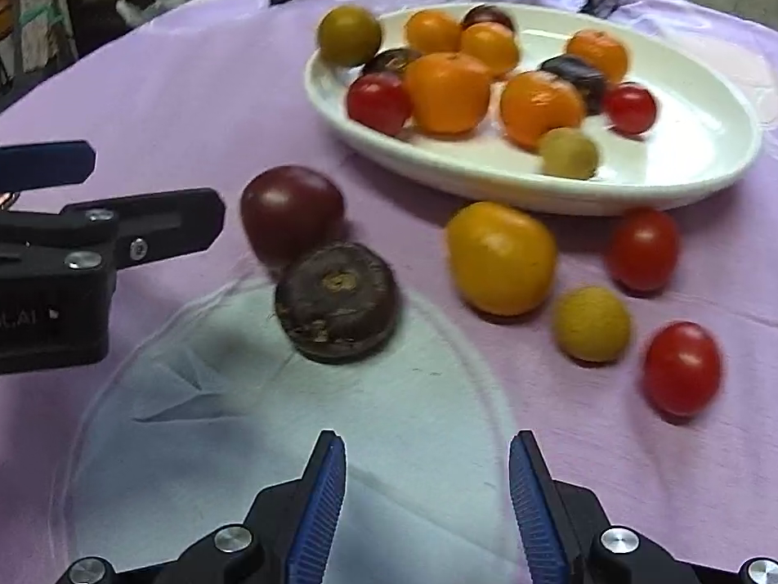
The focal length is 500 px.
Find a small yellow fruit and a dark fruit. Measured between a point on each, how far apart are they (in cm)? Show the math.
Small yellow fruit: at (591, 319), depth ≈ 15.8 cm
Dark fruit: at (292, 208), depth ≈ 17.2 cm
Difference in the image plane ≈ 10.9 cm
Depth difference = 17.2 − 15.8 = 1.4 cm
Straight-line distance = √(difference in the image plane² + depth difference²) = √(10.9² + 1.4²) = 11.0 cm
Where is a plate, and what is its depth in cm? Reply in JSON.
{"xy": [704, 138], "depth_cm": 24.8}
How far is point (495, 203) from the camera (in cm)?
17.5
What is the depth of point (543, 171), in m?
0.212
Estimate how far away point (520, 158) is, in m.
0.233
